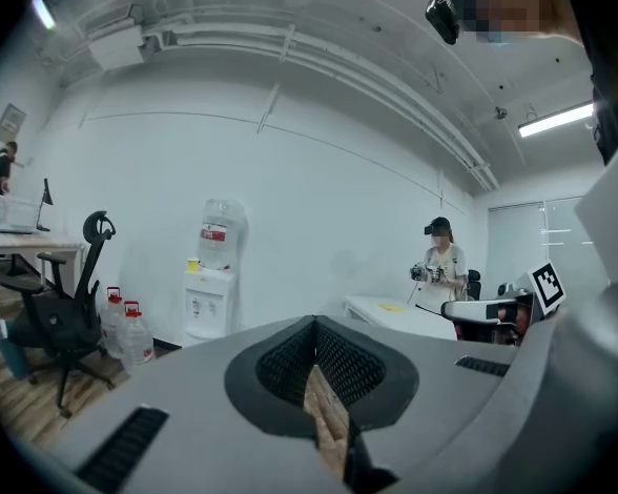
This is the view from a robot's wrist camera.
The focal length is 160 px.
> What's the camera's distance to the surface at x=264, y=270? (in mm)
1232 millimetres
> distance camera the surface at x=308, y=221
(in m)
1.321 metres
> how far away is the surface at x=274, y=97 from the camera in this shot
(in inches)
47.2 inches
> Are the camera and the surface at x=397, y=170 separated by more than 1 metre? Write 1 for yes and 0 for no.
1
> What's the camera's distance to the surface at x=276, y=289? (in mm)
1260 millimetres
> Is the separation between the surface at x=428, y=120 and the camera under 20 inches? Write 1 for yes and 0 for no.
0
